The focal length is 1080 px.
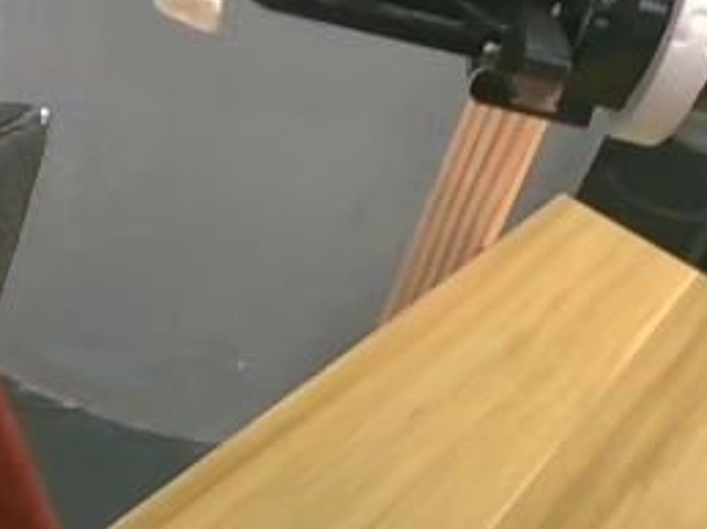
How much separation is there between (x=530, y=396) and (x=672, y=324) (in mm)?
105

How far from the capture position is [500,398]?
1.751ft

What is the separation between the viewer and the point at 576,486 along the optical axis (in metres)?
0.49

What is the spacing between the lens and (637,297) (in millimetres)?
608

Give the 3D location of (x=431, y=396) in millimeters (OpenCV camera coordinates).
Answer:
(37, 63, 530)

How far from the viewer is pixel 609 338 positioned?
576mm

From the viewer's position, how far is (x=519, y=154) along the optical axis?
0.58 metres

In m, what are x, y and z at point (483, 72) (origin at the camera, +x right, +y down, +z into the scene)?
(0.027, -0.040, 0.223)

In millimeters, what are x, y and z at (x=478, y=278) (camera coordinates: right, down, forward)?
(69, 7, 611)

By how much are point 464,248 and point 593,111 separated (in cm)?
40.2

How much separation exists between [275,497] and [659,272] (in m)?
0.28

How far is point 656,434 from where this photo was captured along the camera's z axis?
522 mm

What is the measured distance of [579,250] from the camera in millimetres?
643

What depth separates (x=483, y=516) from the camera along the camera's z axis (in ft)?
1.55

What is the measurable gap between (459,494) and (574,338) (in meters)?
0.13

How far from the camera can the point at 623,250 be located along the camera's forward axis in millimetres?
647
